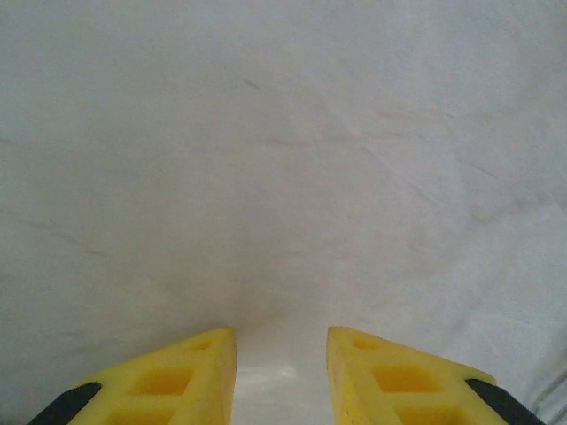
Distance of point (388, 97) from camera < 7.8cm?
No.
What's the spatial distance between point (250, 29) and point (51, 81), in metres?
Point (51, 81) lies at a distance from point (250, 29) of about 0.047m.
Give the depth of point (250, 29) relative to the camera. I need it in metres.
Point (250, 29) appears at a camera distance of 0.088m.
